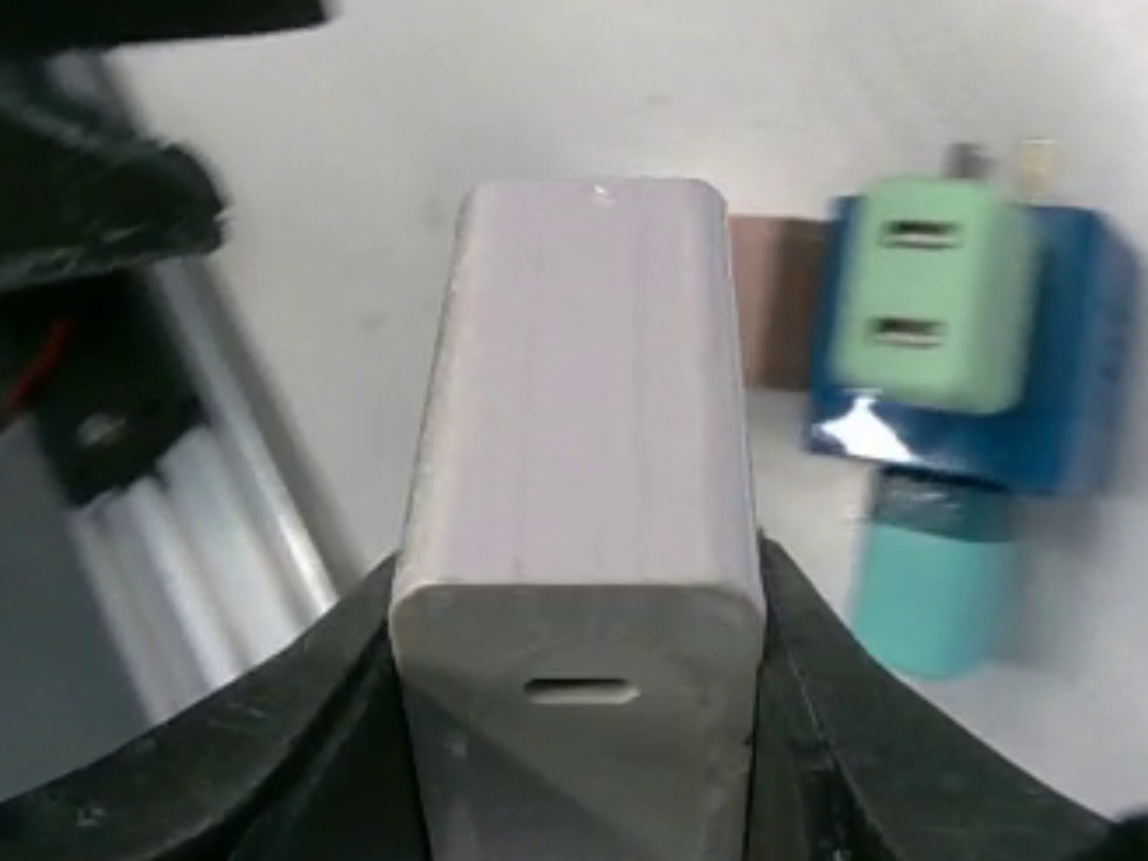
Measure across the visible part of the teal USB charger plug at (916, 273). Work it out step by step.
Real size ≈ 3.7 cm
Edges: (846, 264), (1033, 290)
Size in the image = sqrt((1033 - 846)^2 + (290 - 264)^2) = 189 px
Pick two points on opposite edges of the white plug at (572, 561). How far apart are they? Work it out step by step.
Real size ≈ 2.7 cm
Edges: (400, 561), (757, 561)
Size in the image = 757 - 400 = 357 px
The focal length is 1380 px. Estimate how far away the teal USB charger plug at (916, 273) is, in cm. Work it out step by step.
Distance = focal length * real size / size in the image = 1380 * 3.7 / 189 = 27.0 cm
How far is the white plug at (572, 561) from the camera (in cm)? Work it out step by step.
Distance = focal length * real size / size in the image = 1380 * 2.7 / 357 = 10.4 cm
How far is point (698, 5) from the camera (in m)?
0.40
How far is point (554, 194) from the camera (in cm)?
14.1
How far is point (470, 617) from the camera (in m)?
0.10
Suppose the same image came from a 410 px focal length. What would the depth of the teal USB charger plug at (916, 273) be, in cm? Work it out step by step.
Distance = focal length * real size / size in the image = 410 * 3.7 / 189 = 8.0 cm
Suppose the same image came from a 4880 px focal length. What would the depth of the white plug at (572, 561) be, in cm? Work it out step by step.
Distance = focal length * real size / size in the image = 4880 * 2.7 / 357 = 36.9 cm
